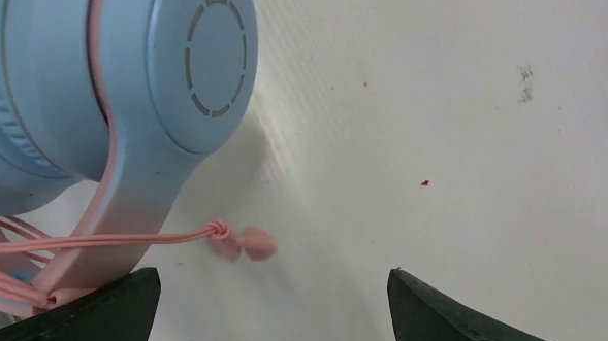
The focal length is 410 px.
Query: The headphones - right of the hand or not?
a) No b) Yes
Result: a
Query: What is the depth gap between the gripper fingertips and the headphones, along the approach direction only? Report lengths in millimetres.
Result: 8 millimeters.
